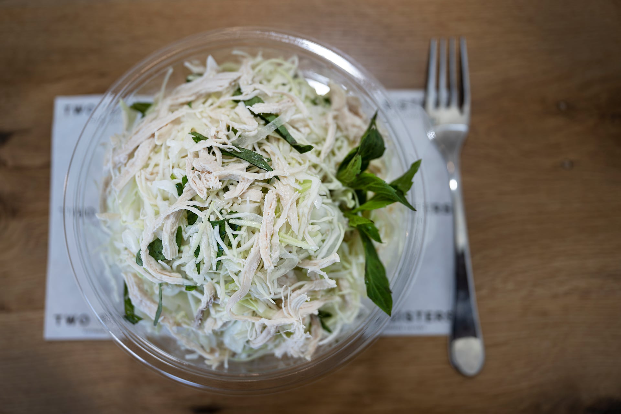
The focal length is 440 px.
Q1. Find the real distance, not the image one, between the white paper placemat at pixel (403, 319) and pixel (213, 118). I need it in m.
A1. About 0.155 m

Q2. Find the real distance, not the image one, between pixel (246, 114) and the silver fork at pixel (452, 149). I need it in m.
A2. About 0.130 m

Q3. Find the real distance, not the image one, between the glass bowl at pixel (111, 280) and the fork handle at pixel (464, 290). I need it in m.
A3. About 0.192 m

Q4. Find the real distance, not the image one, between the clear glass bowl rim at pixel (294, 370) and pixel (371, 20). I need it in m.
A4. About 0.209 m

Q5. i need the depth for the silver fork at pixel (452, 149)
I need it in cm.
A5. About 26.4 cm

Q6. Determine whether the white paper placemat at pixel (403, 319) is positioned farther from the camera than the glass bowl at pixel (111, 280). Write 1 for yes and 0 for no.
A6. 1

